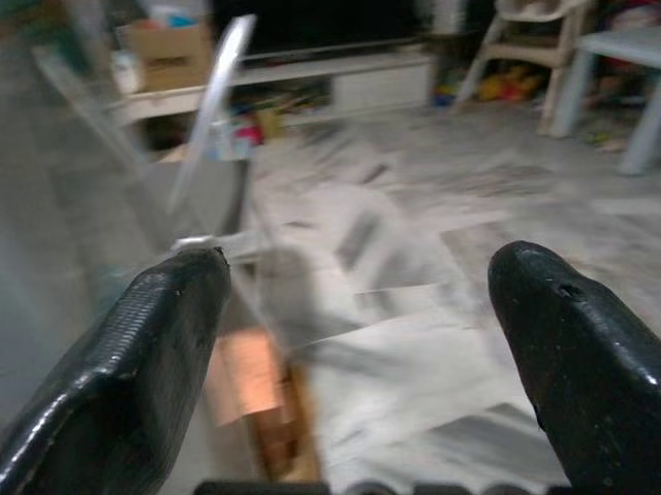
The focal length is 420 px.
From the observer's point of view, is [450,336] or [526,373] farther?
[450,336]

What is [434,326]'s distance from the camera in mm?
1111

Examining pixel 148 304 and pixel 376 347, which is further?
pixel 376 347

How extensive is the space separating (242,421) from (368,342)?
0.436 metres

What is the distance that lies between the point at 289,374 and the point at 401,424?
26.9 centimetres

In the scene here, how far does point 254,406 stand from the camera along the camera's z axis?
0.763 meters

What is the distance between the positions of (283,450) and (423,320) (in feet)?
1.635

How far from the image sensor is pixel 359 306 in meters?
1.185

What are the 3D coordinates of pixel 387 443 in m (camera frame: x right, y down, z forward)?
(0.112, 0.413, 0.881)

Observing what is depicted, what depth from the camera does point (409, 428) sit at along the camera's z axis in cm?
90.2

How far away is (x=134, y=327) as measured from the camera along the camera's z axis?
0.206 ft

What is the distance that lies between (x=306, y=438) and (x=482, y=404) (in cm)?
39.6

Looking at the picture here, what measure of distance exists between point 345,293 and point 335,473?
0.503m

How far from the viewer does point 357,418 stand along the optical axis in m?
0.925

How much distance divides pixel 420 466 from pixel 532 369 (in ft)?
2.874

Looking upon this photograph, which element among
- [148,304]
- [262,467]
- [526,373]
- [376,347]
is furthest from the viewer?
[376,347]

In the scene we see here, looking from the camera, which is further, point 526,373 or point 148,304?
point 526,373

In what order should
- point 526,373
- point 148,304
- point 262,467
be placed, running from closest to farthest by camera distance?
point 148,304 → point 526,373 → point 262,467

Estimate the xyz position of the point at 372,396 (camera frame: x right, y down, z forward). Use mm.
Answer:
(87, 342, 963)

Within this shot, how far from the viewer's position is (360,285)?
49.34 inches

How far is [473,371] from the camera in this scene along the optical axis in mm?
995

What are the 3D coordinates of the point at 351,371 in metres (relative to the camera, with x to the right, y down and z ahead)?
(0.042, 0.300, 1.015)

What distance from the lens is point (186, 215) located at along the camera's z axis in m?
0.771
